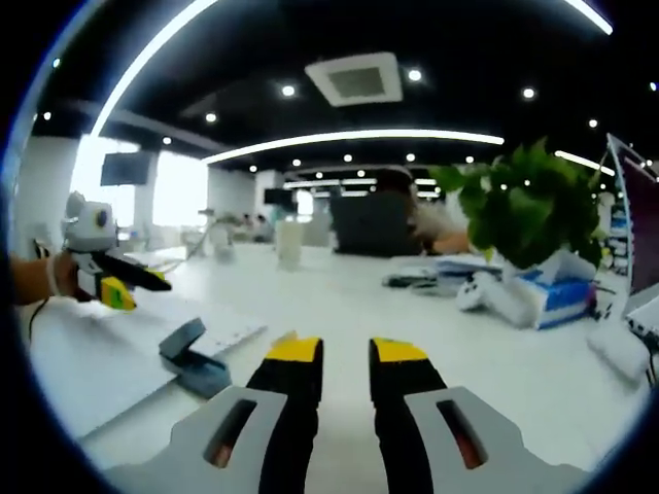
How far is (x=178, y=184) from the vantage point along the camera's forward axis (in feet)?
13.324

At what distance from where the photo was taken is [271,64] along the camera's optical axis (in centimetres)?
204.3

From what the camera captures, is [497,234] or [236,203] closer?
[497,234]

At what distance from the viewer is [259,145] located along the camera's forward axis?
15.047 feet

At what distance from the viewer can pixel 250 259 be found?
27.48 inches

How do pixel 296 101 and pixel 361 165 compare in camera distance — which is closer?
pixel 296 101

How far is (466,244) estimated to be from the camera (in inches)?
36.67

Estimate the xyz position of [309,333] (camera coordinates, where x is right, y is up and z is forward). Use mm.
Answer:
(-37, -106, 229)

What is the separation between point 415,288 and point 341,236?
19.55 inches

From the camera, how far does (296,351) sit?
0.271 ft

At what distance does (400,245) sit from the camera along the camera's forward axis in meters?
0.759

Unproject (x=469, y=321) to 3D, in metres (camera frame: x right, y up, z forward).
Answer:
(0.166, -0.108, 0.239)

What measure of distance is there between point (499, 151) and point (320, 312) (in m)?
6.043

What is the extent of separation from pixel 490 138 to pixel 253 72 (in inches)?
180.08

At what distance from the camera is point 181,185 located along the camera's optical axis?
13.647 ft

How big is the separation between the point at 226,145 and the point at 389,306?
19.068 feet

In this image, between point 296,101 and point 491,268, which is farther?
point 296,101

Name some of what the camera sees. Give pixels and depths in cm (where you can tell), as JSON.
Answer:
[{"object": "blue-grey hole punch", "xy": [194, 359]}, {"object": "leafy green potted plant", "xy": [526, 205], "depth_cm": 20.8}, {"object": "blue-and-white box", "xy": [561, 293]}]
